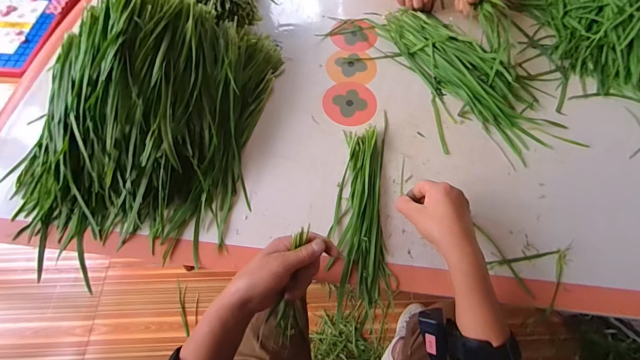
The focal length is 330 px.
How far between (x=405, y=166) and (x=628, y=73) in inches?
18.56

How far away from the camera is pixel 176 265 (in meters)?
1.10

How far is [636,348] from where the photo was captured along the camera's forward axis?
1.02 m

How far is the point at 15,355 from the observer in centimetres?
100.3

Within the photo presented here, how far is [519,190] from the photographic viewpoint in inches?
19.98

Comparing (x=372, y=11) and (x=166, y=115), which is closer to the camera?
(x=166, y=115)

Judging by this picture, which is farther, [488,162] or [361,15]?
[361,15]

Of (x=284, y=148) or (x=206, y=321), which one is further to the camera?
(x=284, y=148)

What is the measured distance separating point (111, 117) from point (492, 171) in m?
0.56

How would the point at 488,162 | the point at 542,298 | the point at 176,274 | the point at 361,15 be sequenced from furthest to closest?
1. the point at 176,274
2. the point at 361,15
3. the point at 488,162
4. the point at 542,298

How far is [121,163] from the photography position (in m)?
0.45

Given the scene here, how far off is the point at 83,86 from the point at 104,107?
4.2cm

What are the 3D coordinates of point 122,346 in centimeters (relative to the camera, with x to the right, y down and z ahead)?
(-61.4, 51.4, 102.2)

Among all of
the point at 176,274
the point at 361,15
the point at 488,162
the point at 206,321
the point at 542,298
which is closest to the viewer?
the point at 206,321

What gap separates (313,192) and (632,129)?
1.837 feet

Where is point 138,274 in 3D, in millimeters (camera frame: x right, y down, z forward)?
(-613, 318, 1114)

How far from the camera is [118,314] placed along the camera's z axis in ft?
3.47

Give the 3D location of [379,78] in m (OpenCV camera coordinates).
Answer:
(0.110, -0.187, 0.610)

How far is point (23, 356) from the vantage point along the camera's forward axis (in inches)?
39.63

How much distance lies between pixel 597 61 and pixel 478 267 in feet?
1.77

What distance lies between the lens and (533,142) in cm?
55.0

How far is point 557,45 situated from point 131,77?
0.76 m

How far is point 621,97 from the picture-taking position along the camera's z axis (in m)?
0.59
